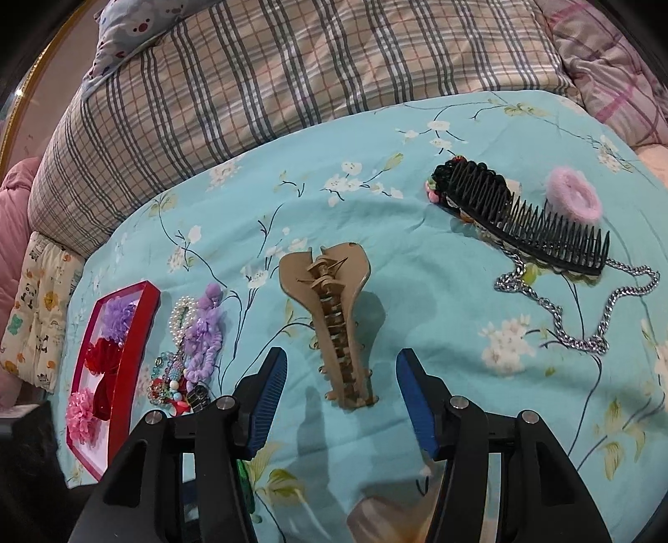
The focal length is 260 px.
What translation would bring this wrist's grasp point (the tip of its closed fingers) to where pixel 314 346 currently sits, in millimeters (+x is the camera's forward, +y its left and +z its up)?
(37, 17, -2)

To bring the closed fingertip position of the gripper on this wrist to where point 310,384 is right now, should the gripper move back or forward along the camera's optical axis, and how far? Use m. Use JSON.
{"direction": "forward", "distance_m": 0.025}

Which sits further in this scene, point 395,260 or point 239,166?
point 239,166

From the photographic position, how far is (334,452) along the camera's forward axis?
0.12 m

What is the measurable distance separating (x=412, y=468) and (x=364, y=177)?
0.759 ft

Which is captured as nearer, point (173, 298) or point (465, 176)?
point (465, 176)

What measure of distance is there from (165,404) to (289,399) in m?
0.17

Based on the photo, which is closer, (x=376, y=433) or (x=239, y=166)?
(x=376, y=433)

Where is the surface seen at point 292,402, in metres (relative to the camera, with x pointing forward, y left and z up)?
(0.152, 0.029, -0.074)

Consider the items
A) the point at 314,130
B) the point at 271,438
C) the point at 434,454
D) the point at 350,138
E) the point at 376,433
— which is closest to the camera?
the point at 434,454

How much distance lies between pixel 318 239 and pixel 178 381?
194 millimetres

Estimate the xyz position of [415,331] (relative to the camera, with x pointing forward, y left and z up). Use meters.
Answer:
(0.144, -0.045, -0.026)

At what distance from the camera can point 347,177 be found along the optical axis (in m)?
0.24

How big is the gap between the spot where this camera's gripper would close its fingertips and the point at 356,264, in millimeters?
48

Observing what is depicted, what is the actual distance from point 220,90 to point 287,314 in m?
0.38

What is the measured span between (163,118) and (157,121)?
0.01 metres

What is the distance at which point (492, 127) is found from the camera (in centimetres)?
20.7

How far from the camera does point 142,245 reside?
34.5 centimetres

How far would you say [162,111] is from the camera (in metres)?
0.28

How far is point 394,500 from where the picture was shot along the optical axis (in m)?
0.10

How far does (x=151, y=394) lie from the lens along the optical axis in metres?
0.21

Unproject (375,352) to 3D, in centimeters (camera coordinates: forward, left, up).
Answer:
(14.8, -2.2, -3.8)

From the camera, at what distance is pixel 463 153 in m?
0.20

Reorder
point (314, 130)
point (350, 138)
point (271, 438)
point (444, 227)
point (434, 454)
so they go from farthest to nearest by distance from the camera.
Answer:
point (314, 130) → point (350, 138) → point (444, 227) → point (271, 438) → point (434, 454)

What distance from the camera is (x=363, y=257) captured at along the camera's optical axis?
0.430ft

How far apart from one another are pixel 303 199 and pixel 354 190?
0.176 ft

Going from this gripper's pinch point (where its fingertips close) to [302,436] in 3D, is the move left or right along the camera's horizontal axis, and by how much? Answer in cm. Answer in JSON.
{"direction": "left", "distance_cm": 2.3}
